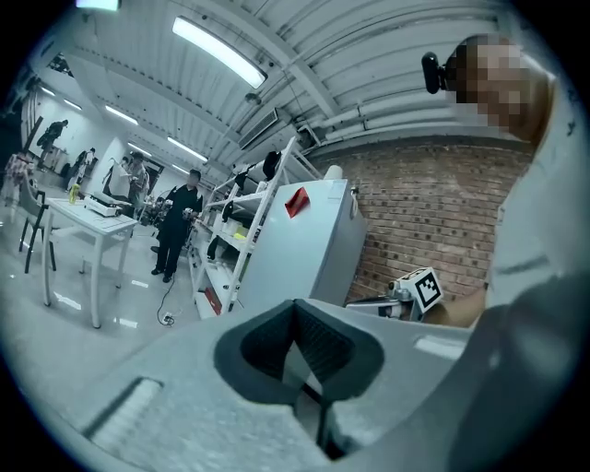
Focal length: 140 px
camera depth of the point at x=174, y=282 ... 1.657 metres.
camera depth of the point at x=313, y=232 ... 0.640 metres.
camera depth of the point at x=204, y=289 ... 1.579 metres.
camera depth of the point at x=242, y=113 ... 1.839 metres.
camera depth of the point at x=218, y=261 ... 1.691 metres.
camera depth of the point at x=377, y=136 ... 1.257 metres.
